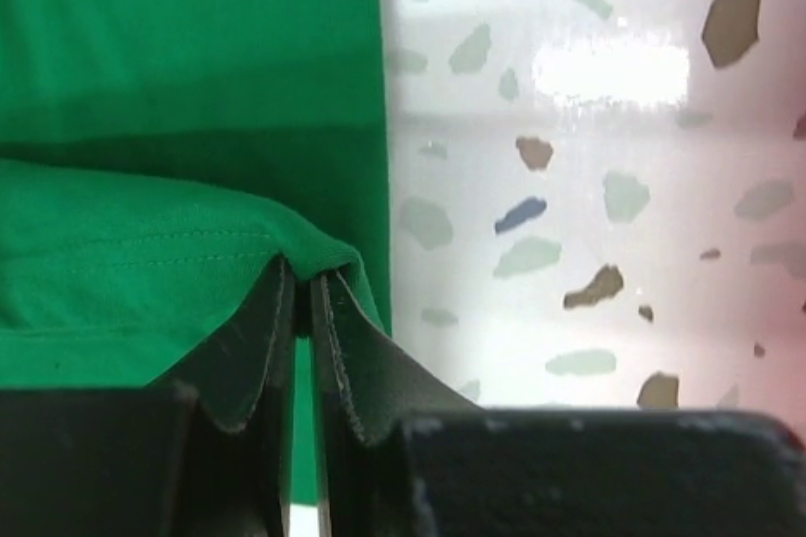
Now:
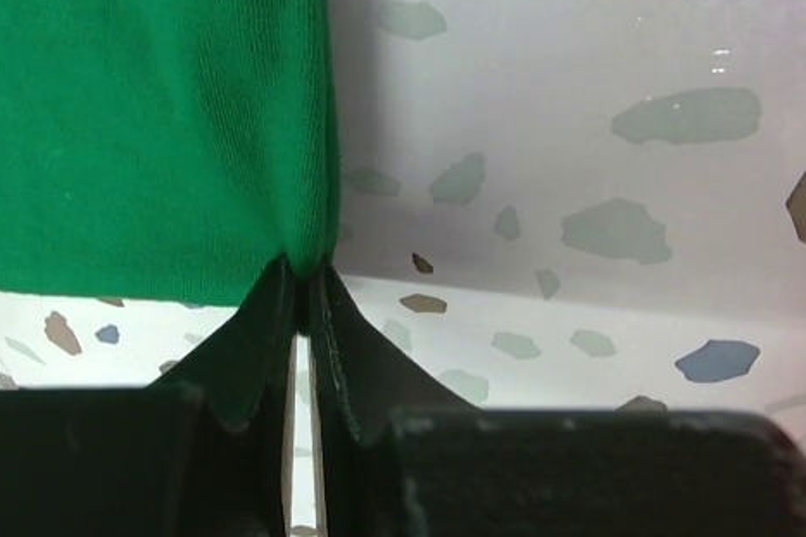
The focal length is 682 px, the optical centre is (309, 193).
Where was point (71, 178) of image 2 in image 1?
hidden
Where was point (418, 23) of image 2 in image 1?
[444, 319]
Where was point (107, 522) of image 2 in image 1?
on the gripper
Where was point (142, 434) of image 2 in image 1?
on the gripper
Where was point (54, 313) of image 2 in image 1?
hidden
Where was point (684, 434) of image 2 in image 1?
on the gripper
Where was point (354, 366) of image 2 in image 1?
on the gripper
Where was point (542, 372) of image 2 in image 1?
hidden
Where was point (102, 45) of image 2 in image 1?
hidden
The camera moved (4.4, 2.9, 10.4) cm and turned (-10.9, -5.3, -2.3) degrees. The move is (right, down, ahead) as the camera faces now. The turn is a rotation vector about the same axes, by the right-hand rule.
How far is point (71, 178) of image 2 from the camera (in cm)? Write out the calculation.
Match in image 1: hidden, so can't triangulate
Estimated depth ~ 15.3 cm
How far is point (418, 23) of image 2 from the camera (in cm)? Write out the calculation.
Match in image 1: (444, 319)
Lens distortion: small
With the camera's turn undone = (444, 319) rotated by (10.9, 5.3, 2.3) degrees = (505, 196)
Parallax in y = 196 - 23 = 173 px
Pixels from centre = 196 - 193 = 3 px
Depth = (focal length * move down - pixels from centre * move ahead) / parallax = (682 * 2.9 - 3 * 10.4) / 173 = (1977.8 - 31.2) / 173 = 1946.6 / 173 = 11.3 cm
